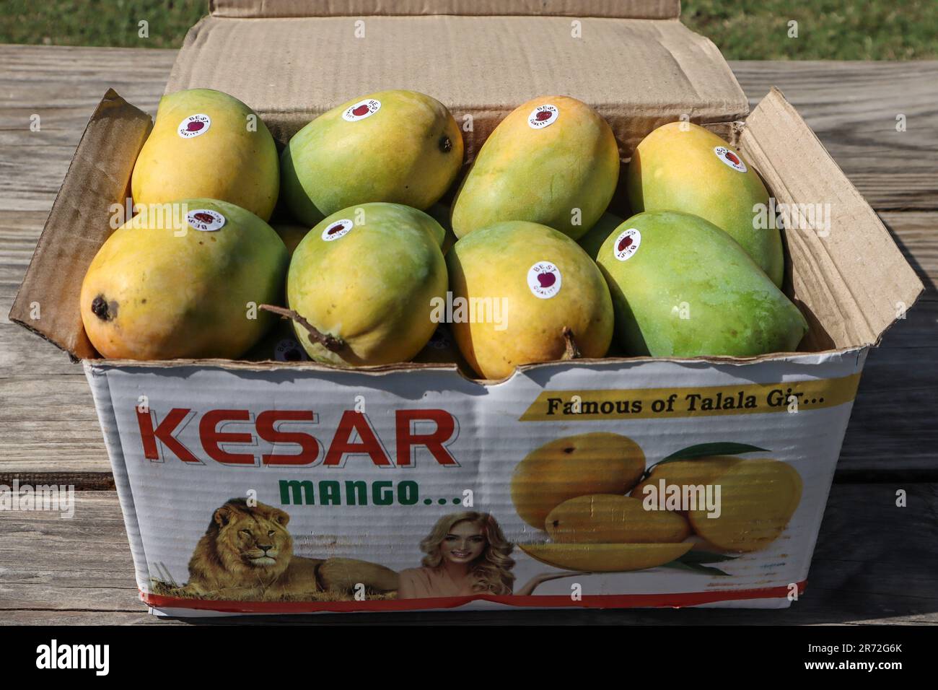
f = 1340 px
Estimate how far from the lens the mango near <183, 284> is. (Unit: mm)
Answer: 580 mm
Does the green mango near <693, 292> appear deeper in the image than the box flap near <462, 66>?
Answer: no
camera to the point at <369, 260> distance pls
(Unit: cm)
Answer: 58.2 cm
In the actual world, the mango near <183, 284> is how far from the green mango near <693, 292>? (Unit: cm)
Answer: 22.6 cm
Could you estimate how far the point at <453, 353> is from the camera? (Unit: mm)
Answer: 623 mm
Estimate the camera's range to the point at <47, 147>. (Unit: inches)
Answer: 33.1 in
